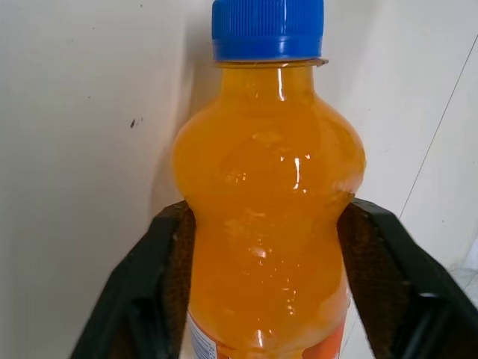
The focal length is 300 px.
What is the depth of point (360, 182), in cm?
9.1
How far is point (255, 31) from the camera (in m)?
0.071
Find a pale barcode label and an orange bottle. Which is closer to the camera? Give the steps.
Pale barcode label: pixel (203, 345), depth ≈ 11.5 cm
Orange bottle: pixel (269, 162), depth ≈ 7.6 cm
Comparison: 7.6 < 11.5
Closer: orange bottle
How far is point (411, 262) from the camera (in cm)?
6.4
